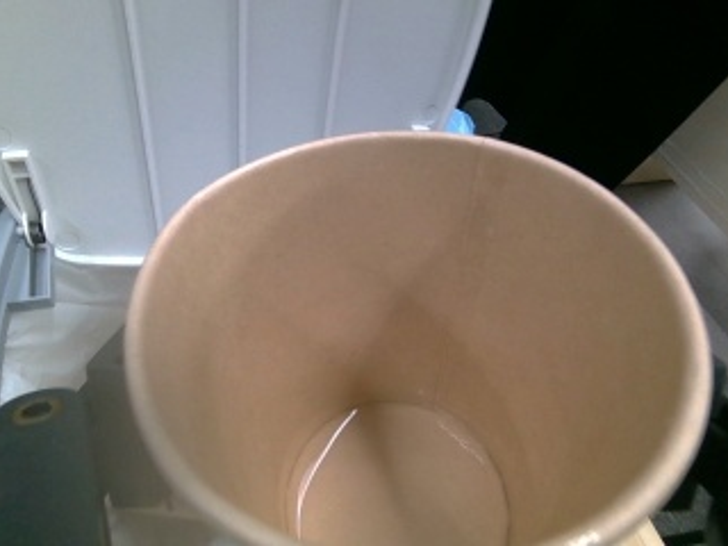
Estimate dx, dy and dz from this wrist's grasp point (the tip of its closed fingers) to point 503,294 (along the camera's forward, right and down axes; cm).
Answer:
(0.2, 3.0, -0.1)

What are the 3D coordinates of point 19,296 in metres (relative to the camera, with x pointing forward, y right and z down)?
(0.151, -0.110, 0.008)

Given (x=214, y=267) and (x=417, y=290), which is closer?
(x=214, y=267)

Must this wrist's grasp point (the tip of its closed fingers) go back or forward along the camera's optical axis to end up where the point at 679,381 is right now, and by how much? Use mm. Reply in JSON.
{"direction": "back", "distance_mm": 47}

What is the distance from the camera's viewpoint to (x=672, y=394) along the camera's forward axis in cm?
6.6

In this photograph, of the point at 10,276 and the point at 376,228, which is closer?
the point at 376,228

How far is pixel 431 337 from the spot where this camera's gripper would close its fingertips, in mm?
39

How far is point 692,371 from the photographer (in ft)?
0.212

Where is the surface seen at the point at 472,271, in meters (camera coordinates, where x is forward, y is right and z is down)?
(0.119, 0.025, 0.000)

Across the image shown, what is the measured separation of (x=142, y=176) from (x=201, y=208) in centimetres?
10.7

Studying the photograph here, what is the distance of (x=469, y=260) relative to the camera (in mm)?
117

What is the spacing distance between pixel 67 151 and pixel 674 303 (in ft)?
0.556

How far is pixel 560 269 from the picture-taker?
9.5 centimetres

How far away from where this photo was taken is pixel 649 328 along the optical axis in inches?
2.99

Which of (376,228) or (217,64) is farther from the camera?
(217,64)

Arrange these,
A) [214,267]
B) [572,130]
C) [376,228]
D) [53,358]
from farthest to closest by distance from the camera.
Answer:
[572,130] > [53,358] > [376,228] > [214,267]

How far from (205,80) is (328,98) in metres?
0.045

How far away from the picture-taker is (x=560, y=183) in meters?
0.089

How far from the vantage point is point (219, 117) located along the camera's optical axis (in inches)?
6.76

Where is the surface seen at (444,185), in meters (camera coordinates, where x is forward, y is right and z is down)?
(0.103, 0.016, -0.018)

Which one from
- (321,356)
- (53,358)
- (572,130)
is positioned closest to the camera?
(321,356)

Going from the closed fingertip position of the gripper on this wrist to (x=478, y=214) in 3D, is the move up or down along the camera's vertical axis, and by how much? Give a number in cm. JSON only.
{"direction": "up", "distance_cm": 1.8}

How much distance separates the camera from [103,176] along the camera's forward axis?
6.55 inches

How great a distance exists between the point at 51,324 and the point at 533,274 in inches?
6.39

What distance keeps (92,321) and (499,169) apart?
0.596 feet

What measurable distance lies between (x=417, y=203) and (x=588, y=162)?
4.542ft

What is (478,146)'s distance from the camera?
0.310 ft
